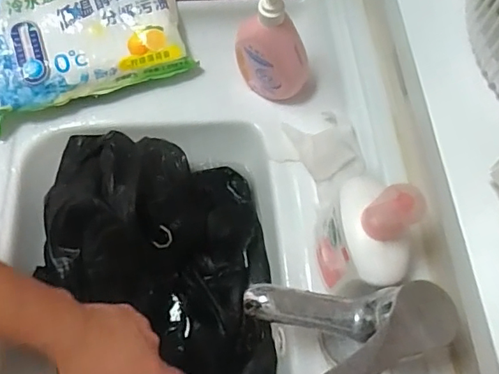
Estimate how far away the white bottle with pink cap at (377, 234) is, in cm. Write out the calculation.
Edges: (358, 175), (358, 291)
Real size ~ 10.2 cm
Apparent size = 291 - 175 = 116 px
Focal length ~ 500 px
Depth = focal length * real size / apparent size = 500 * 10.2 / 116 = 44.0 cm
